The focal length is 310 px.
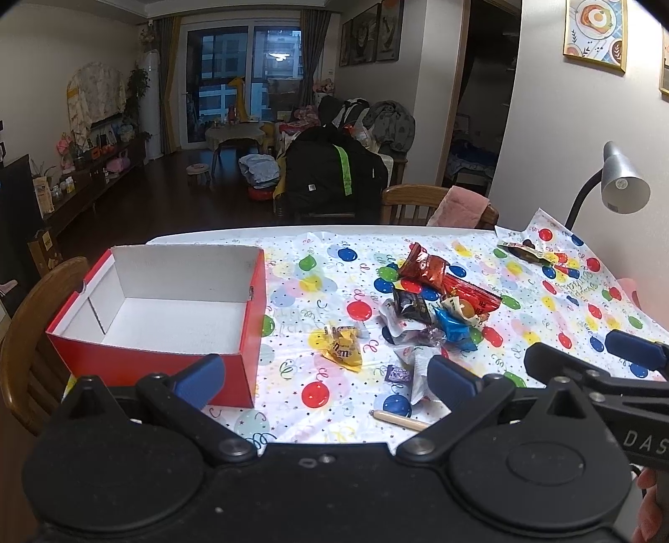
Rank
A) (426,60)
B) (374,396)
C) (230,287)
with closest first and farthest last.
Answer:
(374,396) → (230,287) → (426,60)

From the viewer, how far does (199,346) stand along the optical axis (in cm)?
42.7

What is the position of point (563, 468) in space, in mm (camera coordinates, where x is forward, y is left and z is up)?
(40, -46, -36)

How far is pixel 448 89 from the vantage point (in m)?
1.838

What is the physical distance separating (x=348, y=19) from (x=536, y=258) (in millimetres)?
4175

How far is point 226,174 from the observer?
319.7 centimetres

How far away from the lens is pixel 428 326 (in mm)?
466

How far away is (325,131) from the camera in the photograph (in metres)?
2.072

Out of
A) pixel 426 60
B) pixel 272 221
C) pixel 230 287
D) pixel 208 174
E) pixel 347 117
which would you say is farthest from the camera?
pixel 208 174

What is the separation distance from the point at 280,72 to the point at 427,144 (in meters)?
3.182

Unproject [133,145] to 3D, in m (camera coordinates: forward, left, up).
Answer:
(3.177, 2.532, 1.816)

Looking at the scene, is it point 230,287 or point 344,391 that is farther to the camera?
point 230,287

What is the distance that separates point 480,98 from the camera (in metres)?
3.363

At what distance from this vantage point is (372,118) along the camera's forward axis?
6.902 ft

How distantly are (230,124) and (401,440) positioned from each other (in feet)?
13.673

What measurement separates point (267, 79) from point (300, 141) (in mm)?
3014

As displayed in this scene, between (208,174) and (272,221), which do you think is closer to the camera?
(272,221)

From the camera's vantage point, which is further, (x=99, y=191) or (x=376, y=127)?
(x=99, y=191)

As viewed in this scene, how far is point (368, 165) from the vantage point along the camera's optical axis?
195.4cm

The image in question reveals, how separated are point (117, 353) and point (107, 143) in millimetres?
3939

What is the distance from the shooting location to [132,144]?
10.290ft

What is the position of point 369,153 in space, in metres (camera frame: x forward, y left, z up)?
(1.961, -0.275, 0.885)

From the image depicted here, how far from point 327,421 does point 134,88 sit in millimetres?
4718
